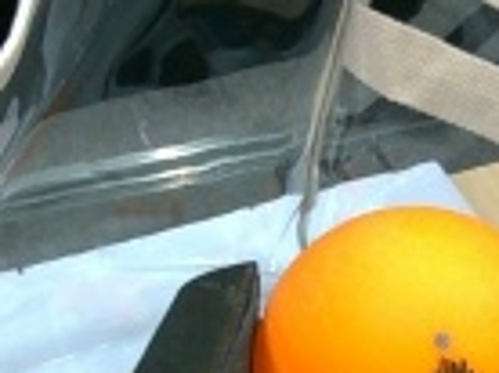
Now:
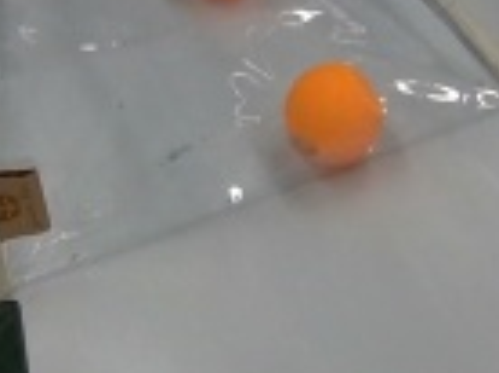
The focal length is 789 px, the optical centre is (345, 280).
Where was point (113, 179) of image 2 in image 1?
out of view
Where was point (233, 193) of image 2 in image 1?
out of view
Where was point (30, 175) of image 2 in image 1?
out of view
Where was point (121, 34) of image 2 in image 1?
out of view
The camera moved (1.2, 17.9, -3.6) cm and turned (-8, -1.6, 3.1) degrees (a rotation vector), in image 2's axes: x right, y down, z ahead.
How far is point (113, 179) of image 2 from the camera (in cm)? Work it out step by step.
Same point in image 1: out of view, so can't triangulate
Estimated depth ≈ 32.0 cm
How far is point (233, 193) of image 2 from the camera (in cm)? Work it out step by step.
Same point in image 1: out of view, so can't triangulate
Estimated depth ≈ 32.2 cm
